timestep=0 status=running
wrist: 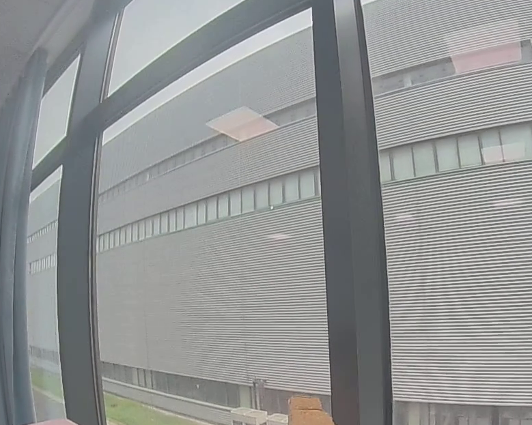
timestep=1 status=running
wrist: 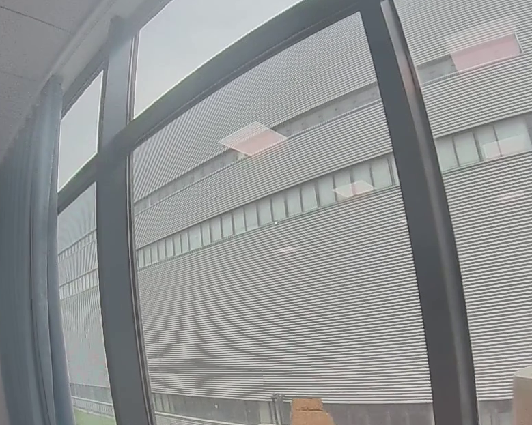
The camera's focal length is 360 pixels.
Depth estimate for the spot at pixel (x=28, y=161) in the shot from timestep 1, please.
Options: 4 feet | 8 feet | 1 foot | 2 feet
8 feet
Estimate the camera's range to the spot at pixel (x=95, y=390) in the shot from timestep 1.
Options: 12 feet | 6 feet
6 feet
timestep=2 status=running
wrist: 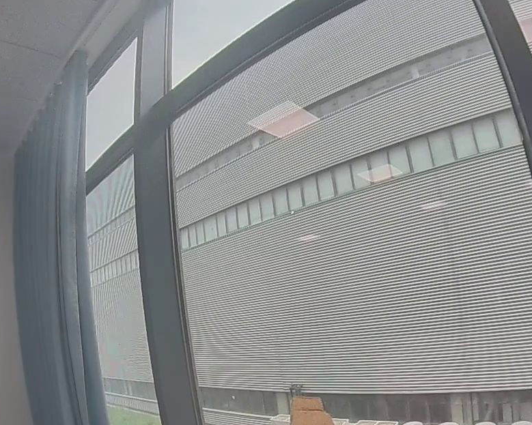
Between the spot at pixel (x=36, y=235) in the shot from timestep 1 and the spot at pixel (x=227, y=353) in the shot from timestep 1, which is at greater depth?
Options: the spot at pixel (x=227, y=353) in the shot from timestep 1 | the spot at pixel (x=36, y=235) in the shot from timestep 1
the spot at pixel (x=36, y=235) in the shot from timestep 1
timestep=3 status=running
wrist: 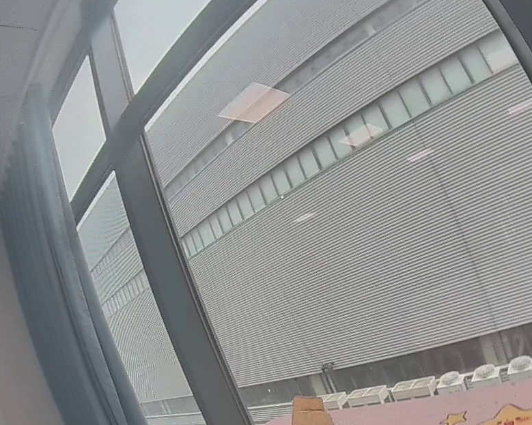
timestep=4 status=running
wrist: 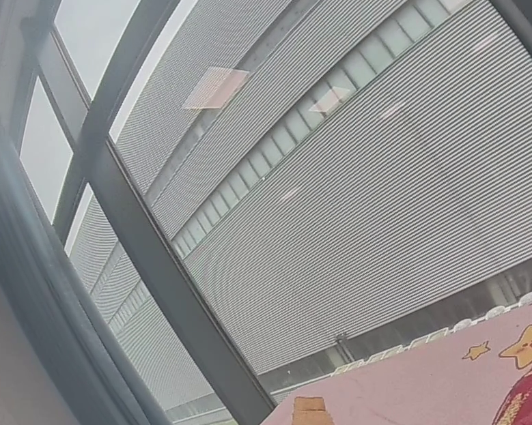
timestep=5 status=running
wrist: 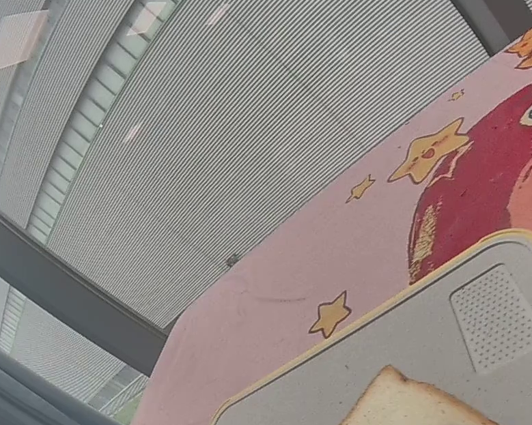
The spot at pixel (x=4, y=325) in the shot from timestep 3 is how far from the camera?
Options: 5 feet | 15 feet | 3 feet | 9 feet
9 feet
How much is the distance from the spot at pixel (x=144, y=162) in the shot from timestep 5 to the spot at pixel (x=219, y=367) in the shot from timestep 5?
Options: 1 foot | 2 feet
2 feet
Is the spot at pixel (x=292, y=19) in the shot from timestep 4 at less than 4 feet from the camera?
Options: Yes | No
Yes
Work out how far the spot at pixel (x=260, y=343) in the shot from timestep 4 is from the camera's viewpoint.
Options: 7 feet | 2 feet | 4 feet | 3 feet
4 feet
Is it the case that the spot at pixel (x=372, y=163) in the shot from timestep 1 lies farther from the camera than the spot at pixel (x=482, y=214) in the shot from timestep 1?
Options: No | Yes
Yes
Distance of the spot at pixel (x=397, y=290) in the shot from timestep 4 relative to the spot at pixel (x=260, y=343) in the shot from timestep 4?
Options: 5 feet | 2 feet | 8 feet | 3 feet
2 feet
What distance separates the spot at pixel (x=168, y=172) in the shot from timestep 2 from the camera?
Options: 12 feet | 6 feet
6 feet
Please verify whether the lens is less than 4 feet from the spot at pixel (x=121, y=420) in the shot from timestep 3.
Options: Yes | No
No
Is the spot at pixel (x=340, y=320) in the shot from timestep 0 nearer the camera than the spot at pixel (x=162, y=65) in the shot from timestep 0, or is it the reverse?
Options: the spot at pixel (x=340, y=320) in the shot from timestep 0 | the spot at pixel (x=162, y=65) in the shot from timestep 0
the spot at pixel (x=340, y=320) in the shot from timestep 0
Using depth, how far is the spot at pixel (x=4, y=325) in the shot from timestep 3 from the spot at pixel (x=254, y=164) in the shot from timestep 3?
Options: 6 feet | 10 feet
10 feet
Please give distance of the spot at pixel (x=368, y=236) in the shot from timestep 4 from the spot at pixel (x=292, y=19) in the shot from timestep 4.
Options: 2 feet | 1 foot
2 feet
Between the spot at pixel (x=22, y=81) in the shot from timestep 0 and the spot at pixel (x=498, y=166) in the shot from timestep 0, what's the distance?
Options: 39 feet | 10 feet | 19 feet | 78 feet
10 feet
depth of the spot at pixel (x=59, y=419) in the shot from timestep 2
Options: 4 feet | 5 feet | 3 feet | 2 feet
5 feet
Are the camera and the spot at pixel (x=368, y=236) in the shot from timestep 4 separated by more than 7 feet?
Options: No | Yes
No
